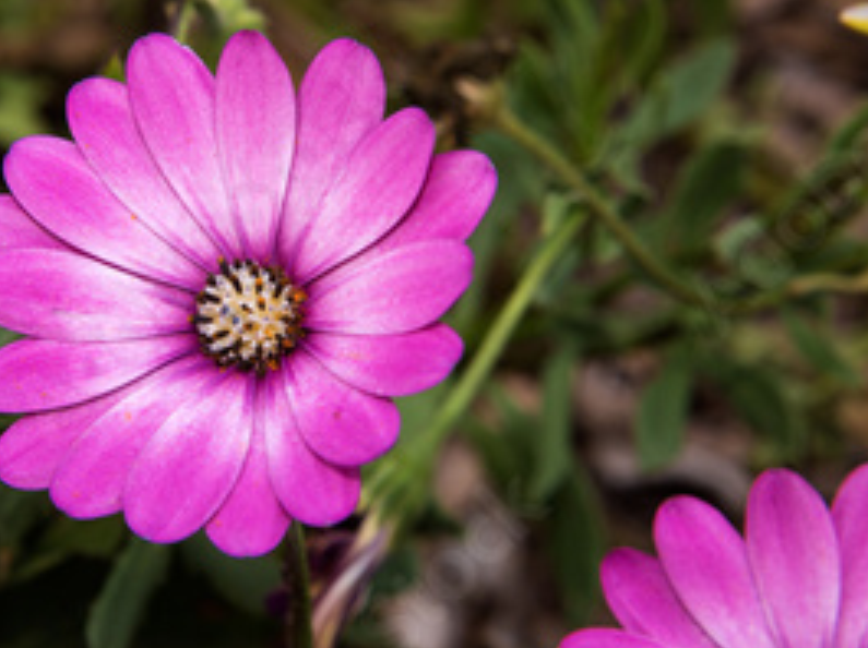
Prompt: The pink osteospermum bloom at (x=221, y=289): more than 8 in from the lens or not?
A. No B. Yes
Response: B

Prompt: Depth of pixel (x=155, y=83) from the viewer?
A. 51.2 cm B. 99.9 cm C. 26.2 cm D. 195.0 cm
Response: C

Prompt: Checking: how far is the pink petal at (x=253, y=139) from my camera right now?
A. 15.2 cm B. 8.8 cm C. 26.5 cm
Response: C

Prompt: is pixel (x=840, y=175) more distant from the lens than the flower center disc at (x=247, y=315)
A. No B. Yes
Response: B

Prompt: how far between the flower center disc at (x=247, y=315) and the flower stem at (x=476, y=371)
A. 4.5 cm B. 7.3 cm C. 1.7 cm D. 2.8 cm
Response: A

